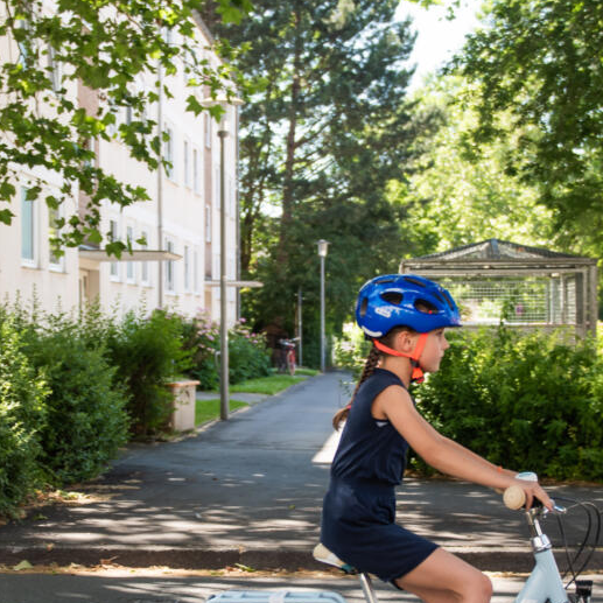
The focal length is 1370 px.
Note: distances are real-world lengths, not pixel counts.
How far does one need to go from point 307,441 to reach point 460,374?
6.01 meters

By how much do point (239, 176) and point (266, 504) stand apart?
5500cm

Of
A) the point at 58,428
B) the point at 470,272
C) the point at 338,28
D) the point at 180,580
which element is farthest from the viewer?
the point at 338,28

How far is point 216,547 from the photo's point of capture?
9.23m

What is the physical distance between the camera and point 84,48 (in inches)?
544

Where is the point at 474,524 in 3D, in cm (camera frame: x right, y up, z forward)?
(132, -171, 1055)

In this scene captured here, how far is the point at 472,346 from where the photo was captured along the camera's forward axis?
14.5 m

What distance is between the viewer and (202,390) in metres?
37.3

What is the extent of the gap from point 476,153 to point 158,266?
22.7m

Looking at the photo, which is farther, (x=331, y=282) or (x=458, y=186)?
(x=458, y=186)

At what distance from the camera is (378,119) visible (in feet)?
210

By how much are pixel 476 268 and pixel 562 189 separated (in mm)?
2848

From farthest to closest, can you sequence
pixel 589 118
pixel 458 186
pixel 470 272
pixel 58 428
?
1. pixel 458 186
2. pixel 470 272
3. pixel 589 118
4. pixel 58 428

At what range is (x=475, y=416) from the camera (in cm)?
1367

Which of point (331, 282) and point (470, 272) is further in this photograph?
point (331, 282)

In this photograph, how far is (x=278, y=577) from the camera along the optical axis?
872 cm

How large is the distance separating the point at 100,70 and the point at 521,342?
5132 mm

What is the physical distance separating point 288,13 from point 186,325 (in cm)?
3028

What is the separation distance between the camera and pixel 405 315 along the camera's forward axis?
414 centimetres

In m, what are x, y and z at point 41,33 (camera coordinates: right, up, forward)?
(-2.72, 2.80, 14.31)

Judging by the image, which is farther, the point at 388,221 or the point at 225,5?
the point at 388,221

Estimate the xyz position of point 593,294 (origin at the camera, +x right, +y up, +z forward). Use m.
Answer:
(4.35, 0.10, 20.86)

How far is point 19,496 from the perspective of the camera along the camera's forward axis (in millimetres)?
10644
